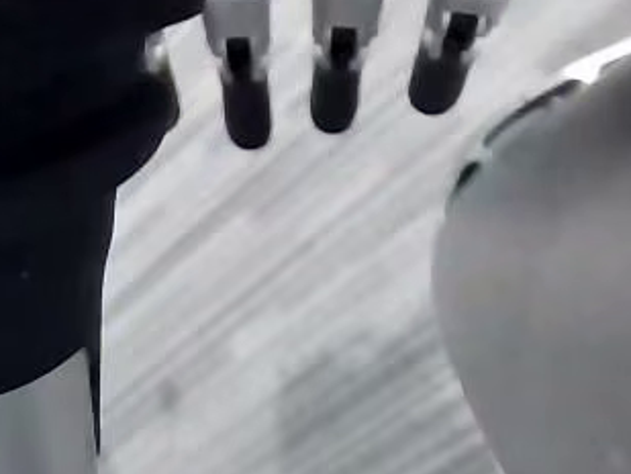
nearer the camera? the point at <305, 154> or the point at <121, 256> the point at <305, 154>
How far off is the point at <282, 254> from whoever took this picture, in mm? 667mm
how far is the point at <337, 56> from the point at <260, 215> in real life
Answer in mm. 530mm
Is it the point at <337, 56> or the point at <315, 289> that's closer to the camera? the point at <337, 56>
